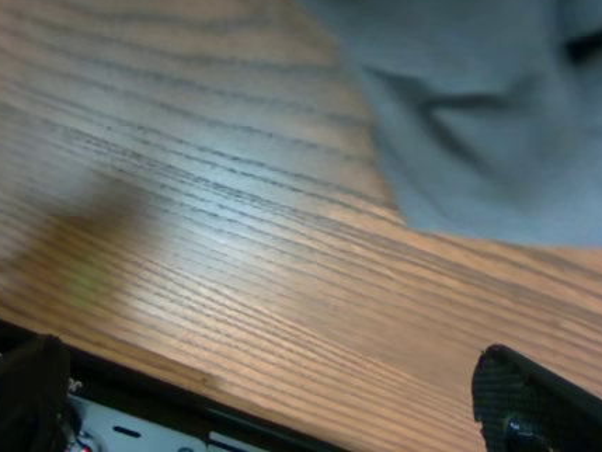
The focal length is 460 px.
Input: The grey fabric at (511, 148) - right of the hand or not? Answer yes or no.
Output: Yes
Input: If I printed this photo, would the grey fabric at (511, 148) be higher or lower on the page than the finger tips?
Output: Higher
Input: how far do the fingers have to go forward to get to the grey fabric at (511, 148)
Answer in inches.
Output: 3.8
